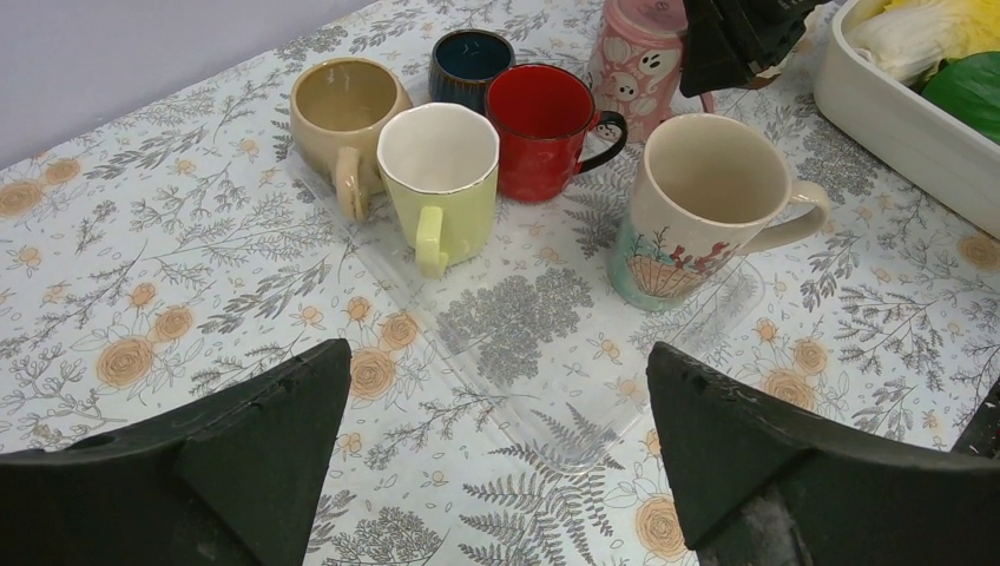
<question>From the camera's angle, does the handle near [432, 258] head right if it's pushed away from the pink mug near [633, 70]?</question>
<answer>No.</answer>
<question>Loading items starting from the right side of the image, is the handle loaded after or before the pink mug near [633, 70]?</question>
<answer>After.</answer>
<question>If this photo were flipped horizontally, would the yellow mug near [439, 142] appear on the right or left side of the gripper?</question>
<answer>Right.</answer>
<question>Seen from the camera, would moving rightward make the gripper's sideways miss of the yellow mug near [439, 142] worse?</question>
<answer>Yes.</answer>
